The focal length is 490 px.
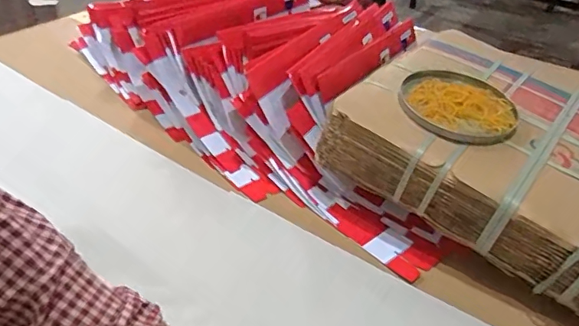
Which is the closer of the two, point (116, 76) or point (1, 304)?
point (1, 304)

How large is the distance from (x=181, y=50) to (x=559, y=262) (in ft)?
2.217

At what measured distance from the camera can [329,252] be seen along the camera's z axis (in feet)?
2.206

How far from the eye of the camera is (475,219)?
0.614 m

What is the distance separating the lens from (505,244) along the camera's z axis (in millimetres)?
602

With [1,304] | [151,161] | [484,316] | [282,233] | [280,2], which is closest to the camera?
[1,304]

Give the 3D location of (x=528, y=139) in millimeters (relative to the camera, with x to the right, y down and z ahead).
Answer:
(329, -32, 676)

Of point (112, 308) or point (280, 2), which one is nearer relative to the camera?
point (112, 308)

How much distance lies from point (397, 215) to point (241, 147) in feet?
0.937

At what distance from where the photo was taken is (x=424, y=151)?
25.41 inches

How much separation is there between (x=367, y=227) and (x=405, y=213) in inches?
2.45

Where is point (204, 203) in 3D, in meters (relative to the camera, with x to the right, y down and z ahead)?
(-0.134, 0.064, 0.776)

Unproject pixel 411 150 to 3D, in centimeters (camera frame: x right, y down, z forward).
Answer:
(16.1, -1.7, 64.6)

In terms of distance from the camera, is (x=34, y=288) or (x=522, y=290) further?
(x=522, y=290)

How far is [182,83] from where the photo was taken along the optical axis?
2.862ft

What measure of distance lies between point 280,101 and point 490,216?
0.354m

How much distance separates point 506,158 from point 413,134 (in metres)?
0.122

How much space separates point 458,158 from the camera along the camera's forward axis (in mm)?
636

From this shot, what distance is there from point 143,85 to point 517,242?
729 millimetres

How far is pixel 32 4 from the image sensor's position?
2.458 meters

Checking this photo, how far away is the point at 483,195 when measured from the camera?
59.6cm

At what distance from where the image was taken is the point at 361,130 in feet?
2.192

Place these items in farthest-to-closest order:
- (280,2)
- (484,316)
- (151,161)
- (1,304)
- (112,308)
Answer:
(280,2)
(151,161)
(484,316)
(112,308)
(1,304)
